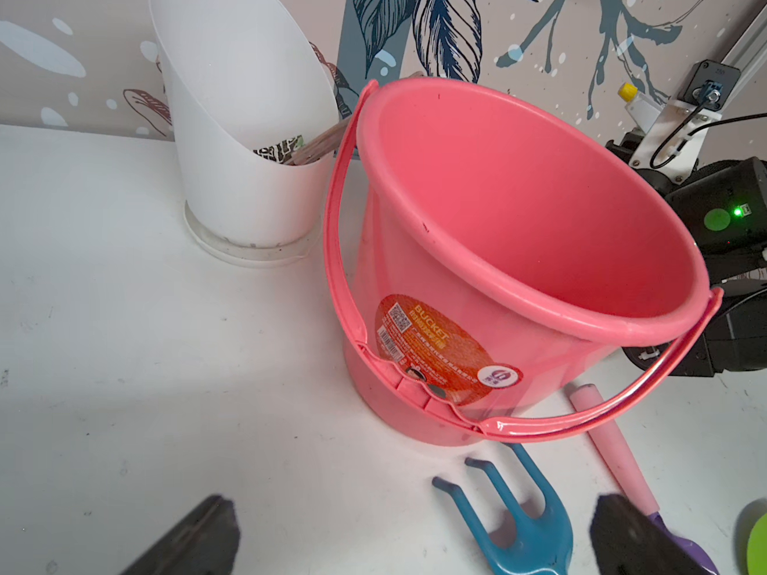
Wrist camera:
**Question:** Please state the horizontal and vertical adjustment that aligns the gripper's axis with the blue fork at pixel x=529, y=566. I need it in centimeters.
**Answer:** 7.0 centimeters right, 16.5 centimeters down

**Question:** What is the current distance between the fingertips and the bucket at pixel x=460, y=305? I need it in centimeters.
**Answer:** 9.8 centimeters

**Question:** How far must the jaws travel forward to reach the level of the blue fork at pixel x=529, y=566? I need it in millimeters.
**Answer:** 81 millimeters

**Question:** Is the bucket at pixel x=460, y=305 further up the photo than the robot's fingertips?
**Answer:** yes

